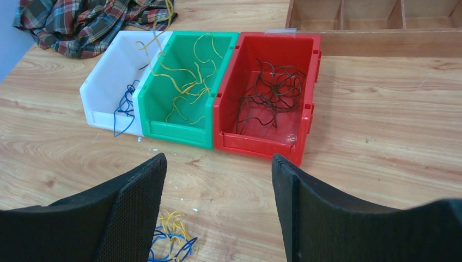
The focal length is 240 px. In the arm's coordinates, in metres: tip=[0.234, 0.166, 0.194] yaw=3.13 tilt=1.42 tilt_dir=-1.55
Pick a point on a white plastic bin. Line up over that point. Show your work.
White plastic bin: at (114, 73)
Going straight down, the gripper lands at: (256, 217)
Offset right in the image ~ -0.242 m
Offset up in the image ~ 0.253 m
Image right, in the arm's axes = (cos(yaw), sin(yaw)) = (cos(3.13), sin(3.13)) = (-1.000, 0.012)
Image up, in the arm's axes = (-sin(yaw), cos(yaw)) = (-0.012, -1.000)
Move = offset right * image right + offset up * image up = -0.242 * (-1.000, 0.012) + 0.253 * (-0.012, -1.000) = (0.239, -0.256) m
Goal = tip + move = (0.234, 0.166) + (0.239, -0.256) = (0.473, -0.090) m
Distance to move = sqrt(0.239**2 + (-0.256)**2) = 0.350 m
Lined up before moving (within 0.02 m)? 0.350 >= 0.02, so no
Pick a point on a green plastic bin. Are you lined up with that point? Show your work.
Green plastic bin: at (189, 131)
Going straight down, the gripper lands at: (256, 217)
Offset right in the image ~ -0.083 m
Offset up in the image ~ 0.113 m
Image right, in the arm's axes = (cos(yaw), sin(yaw)) = (cos(3.13), sin(3.13)) = (-1.000, 0.012)
Image up, in the arm's axes = (-sin(yaw), cos(yaw)) = (-0.012, -1.000)
Move = offset right * image right + offset up * image up = -0.083 * (-1.000, 0.012) + 0.113 * (-0.012, -1.000) = (0.082, -0.114) m
Goal = tip + move = (0.234, 0.166) + (0.082, -0.114) = (0.316, 0.052) m
Distance to move = sqrt(0.082**2 + (-0.114)**2) = 0.140 m
Lined up (within 0.02 m)? 0.140 >= 0.02, so no
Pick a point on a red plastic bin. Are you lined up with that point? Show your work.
Red plastic bin: at (283, 49)
Going straight down, the gripper lands at: (256, 217)
Offset right in the image ~ 0.062 m
Offset up in the image ~ 0.228 m
Image right, in the arm's axes = (cos(yaw), sin(yaw)) = (cos(3.13), sin(3.13)) = (-1.000, 0.012)
Image up, in the arm's axes = (-sin(yaw), cos(yaw)) = (-0.012, -1.000)
Move = offset right * image right + offset up * image up = 0.062 * (-1.000, 0.012) + 0.228 * (-0.012, -1.000) = (-0.065, -0.227) m
Goal = tip + move = (0.234, 0.166) + (-0.065, -0.227) = (0.169, -0.061) m
Distance to move = sqrt((-0.065)**2 + (-0.227)**2) = 0.236 m
Lined up (within 0.02 m)? 0.236 >= 0.02, so no
